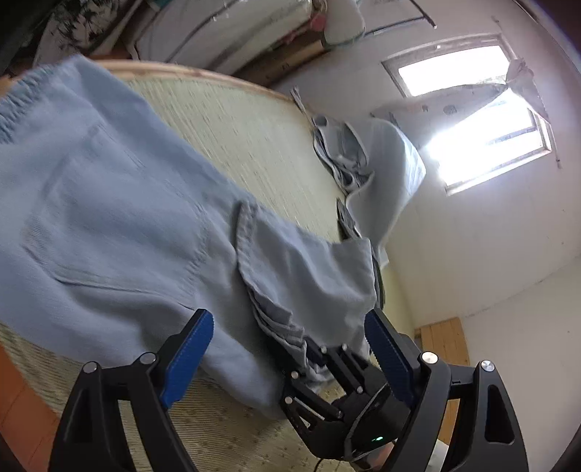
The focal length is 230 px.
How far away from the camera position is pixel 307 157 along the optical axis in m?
0.681

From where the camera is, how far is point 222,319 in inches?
7.55

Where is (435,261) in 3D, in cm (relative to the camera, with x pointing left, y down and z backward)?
(-105.1, 16.6, -138.9)

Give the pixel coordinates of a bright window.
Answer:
(474, 119)

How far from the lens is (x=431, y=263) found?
1406 millimetres

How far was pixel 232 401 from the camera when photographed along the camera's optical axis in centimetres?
17.6

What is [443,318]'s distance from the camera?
1513mm

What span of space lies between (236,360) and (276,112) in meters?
0.656

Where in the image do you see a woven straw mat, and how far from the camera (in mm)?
[247,144], 396 mm

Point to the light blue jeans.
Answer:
[108,225]

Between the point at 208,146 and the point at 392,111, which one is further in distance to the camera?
the point at 392,111

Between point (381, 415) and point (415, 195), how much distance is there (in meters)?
1.458

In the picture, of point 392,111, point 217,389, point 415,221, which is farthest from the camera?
point 415,221

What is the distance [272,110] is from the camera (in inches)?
23.35

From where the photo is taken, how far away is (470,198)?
1158 mm

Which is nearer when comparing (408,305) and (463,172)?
(463,172)

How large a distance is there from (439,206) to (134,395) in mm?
1619

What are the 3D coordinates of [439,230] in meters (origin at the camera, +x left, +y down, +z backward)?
(-1.025, -0.054, -1.309)

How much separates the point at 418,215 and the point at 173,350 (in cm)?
155.2

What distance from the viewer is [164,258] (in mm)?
169
